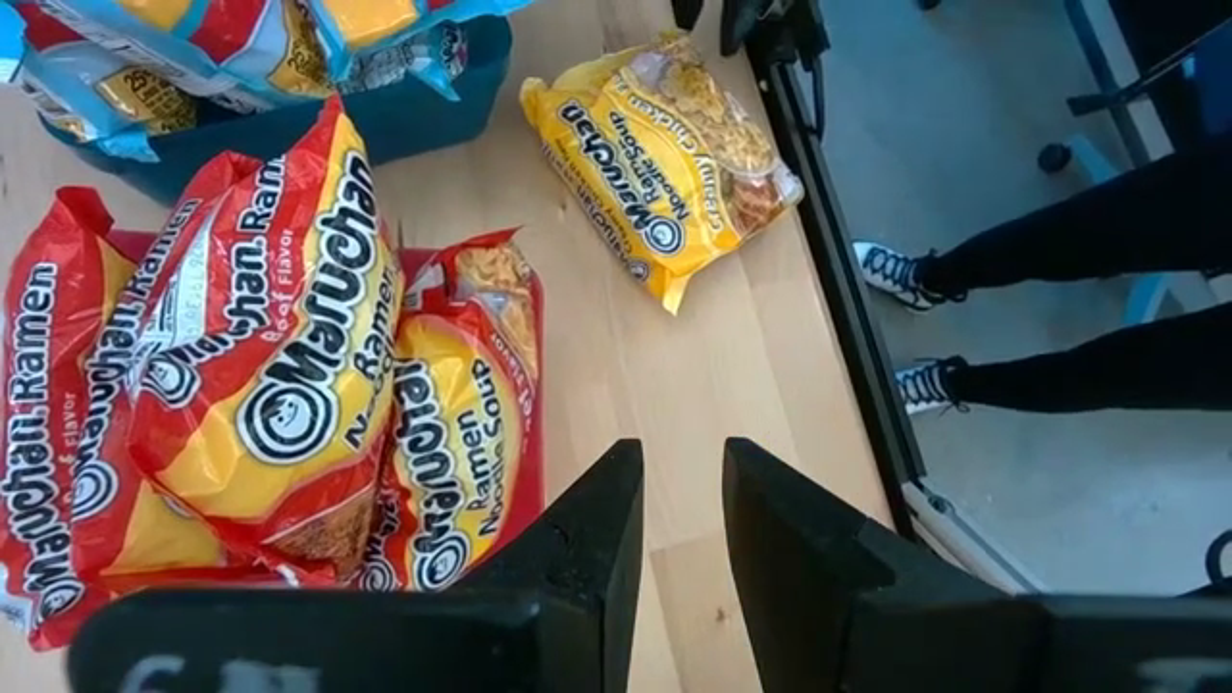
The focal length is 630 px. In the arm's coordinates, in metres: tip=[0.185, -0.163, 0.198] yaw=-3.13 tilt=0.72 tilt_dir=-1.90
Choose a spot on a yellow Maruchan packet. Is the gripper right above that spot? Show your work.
Yellow Maruchan packet: pixel (665, 160)
Spot straight below the gripper: (524, 526)
Error right in the image ≈ 0.059 m
Error up in the image ≈ 0.185 m
Image right, in the arm's axes = (cos(yaw), sin(yaw)) = (cos(-3.13), sin(-3.13)) = (-1.000, -0.012)
Image up, in the arm's axes = (-sin(yaw), cos(yaw)) = (0.012, -1.000)
Move = error right · image right + error up · image up = 0.059 · (-1.000, -0.012) + 0.185 · (0.012, -1.000) = (-0.057, -0.186) m
Target = tip + move = (0.185, -0.163) + (-0.057, -0.186) = (0.128, -0.349) m
Distance to move = √((-0.057)² + (-0.186)²) = 0.195 m
Lined up (within 0.02 m)? 0.195 ≥ 0.02, so no
